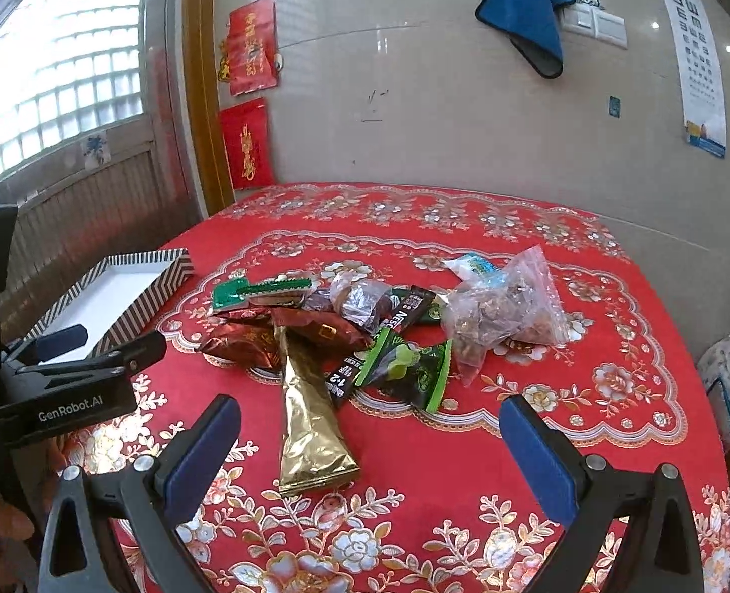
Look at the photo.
**Tell me which of the surface at (311, 554) and the surface at (177, 142) sits nearer to the lens. Use a full sentence.**
Between the surface at (311, 554) and the surface at (177, 142), the one closer to the camera is the surface at (311, 554).

**The surface at (448, 81) further away than the surface at (437, 320)? Reply YES or NO.**
YES

**Guess how far the surface at (534, 321) is from the lens. Use a full sentence.**
The camera sees the surface at (534, 321) at a depth of 23.4 cm.

**Who is nearer to the camera, the surface at (218, 500) or the surface at (542, 177)? Use a full sentence.**
Measured from the camera, the closer of the surface at (218, 500) and the surface at (542, 177) is the surface at (218, 500).

**What is the Euclidean distance between the surface at (542, 177) and the surface at (177, 142)? Use a full sentence.**
Measured point to point, the surface at (542, 177) and the surface at (177, 142) are 93.3 cm apart.

**What distance separates the surface at (448, 81) from the surface at (534, 321)? Use a full sentence.**
distance from the surface at (448, 81) to the surface at (534, 321) is roughly 56.7 cm

**What is the direct line distance between the surface at (218, 500) and the surface at (311, 554)? Use a full sentence.**
The surface at (218, 500) and the surface at (311, 554) are 7.1 cm apart.

